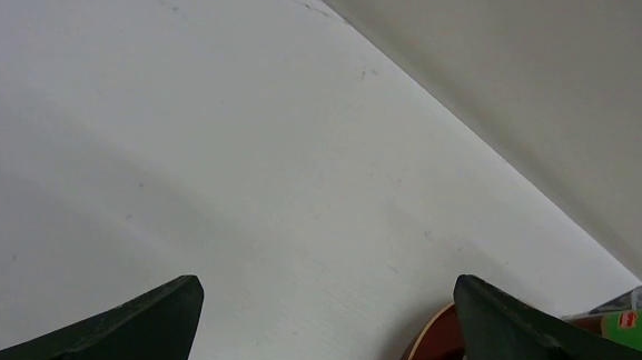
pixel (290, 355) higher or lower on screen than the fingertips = lower
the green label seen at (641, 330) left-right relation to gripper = right
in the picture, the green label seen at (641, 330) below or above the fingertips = below
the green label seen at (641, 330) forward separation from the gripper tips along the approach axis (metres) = 0.03
